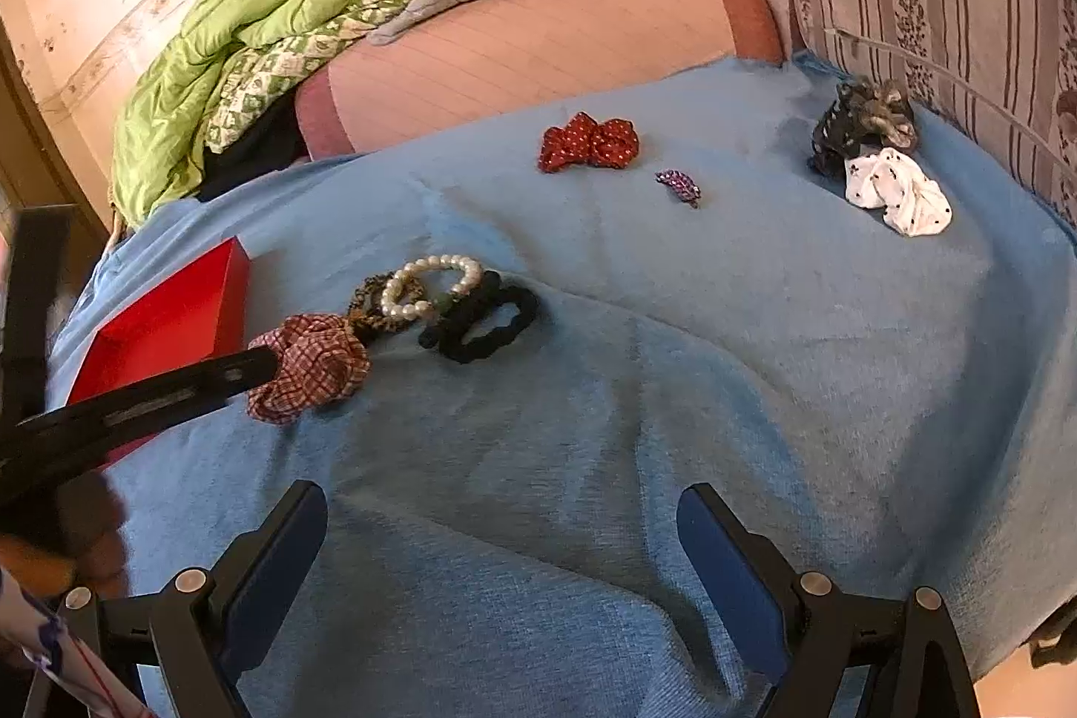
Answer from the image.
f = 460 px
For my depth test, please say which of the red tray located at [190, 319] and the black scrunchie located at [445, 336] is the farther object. The red tray
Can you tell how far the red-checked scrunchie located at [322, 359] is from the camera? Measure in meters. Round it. About 0.23 m
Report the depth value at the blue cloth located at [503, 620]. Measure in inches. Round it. About 6 in
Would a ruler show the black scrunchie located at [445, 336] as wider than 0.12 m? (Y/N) N
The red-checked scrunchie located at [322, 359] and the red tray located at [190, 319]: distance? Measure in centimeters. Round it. About 29 cm
